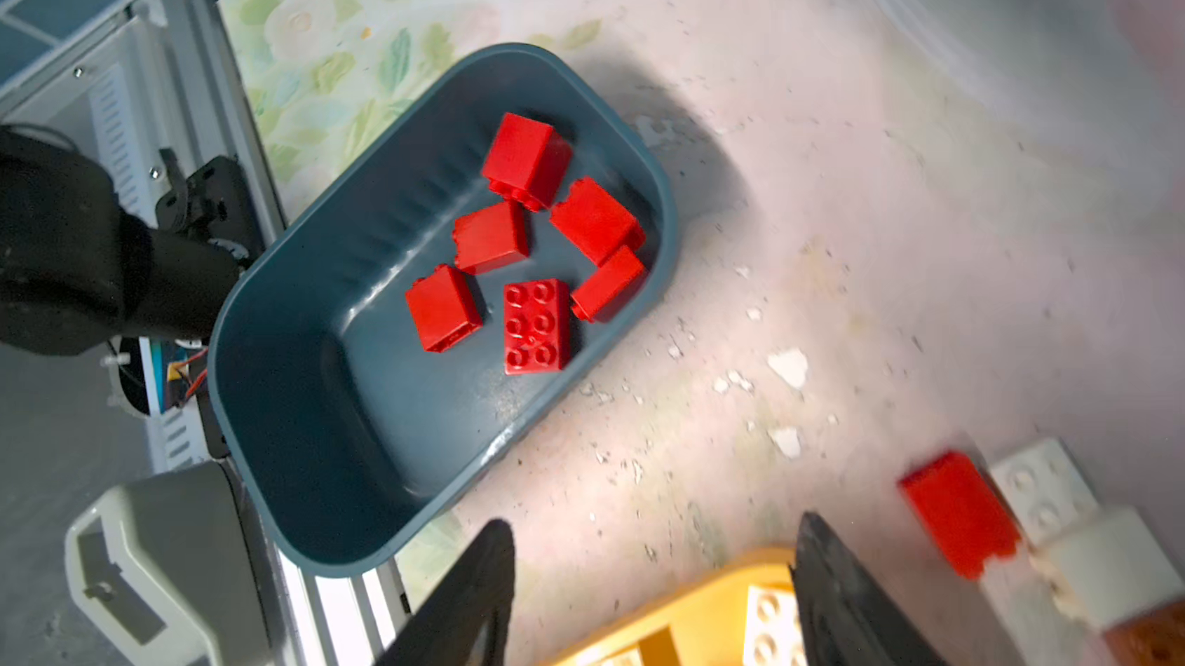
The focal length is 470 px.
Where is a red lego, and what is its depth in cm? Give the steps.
Location: (968, 524)
Opposite edges: (930, 535), (994, 493)
Size in pixels = sqrt((994 - 930)**2 + (535 - 493)**2) = 77 px
Real size ~ 3.3 cm
Distance = focal length * real size / size in pixels = 470 * 3.3 / 77 = 20.1 cm
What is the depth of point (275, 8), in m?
0.389
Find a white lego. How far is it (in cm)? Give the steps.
Location: (1038, 480)
Opposite edges: (1010, 509), (1078, 470)
Size in pixels = sqrt((1078 - 1010)**2 + (509 - 470)**2) = 78 px
Real size ~ 3.4 cm
Distance = focal length * real size / size in pixels = 470 * 3.4 / 78 = 20.5 cm
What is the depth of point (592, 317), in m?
0.251
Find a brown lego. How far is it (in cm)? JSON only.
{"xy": [1169, 641], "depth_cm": 18.3}
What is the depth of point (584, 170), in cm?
29.6
